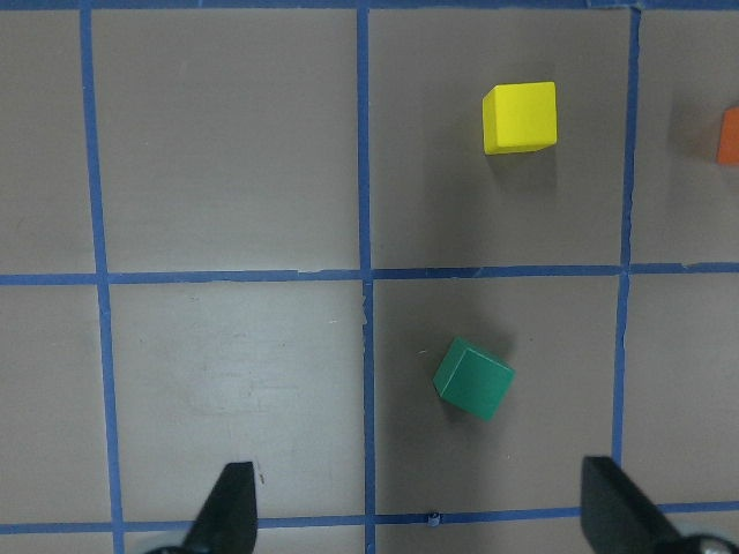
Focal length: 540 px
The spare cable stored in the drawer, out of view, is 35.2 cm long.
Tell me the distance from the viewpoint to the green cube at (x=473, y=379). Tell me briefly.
I'd estimate 46 cm.

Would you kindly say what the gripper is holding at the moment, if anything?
The gripper isn't holding anything; its dark fingers are apart with nothing between them.

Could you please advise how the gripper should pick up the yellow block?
Line the fingers up with two opposite sides of the yellow block, then close them gently and lift straight up.

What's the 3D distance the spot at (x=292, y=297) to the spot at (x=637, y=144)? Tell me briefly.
Looks like 34 cm.

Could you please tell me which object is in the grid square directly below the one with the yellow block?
The green block.

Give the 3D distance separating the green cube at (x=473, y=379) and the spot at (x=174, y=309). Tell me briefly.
Roughly 27 cm in a straight line.

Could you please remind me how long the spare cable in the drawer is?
The spare cable in the drawer is 35.2 cm long.

